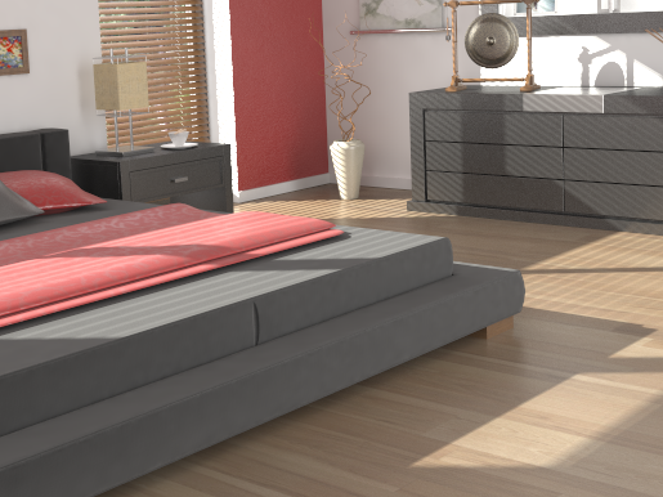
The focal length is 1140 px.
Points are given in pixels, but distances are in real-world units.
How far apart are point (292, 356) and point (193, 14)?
12.2 ft

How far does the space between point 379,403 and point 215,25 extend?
3.63 meters

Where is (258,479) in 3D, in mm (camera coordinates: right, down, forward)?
(-167, 516, 2604)

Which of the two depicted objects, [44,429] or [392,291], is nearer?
[44,429]

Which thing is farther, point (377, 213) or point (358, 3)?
point (358, 3)

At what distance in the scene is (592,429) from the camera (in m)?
2.86

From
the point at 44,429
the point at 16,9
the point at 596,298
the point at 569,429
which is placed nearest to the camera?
the point at 44,429

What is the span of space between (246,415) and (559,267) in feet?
7.03

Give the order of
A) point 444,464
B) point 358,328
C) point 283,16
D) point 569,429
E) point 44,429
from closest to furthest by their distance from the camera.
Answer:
point 44,429 → point 444,464 → point 569,429 → point 358,328 → point 283,16

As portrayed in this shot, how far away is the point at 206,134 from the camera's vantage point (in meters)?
6.35

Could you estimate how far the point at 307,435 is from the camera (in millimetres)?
2859

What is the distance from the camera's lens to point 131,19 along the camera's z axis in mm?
5821

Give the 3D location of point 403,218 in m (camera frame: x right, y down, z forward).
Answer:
(0.35, -0.15, 5.71)

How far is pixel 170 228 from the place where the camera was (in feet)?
12.1

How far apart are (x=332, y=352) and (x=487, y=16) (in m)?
3.14

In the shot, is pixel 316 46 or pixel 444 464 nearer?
pixel 444 464

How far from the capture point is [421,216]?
5.72 metres

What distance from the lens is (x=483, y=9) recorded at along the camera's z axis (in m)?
6.05

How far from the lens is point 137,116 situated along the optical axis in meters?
5.95

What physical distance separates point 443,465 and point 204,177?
2960mm

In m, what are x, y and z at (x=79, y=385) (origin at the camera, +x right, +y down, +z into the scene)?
(-0.56, 0.30, 2.53)

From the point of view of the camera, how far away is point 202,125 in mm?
6344

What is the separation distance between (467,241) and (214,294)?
2.28m
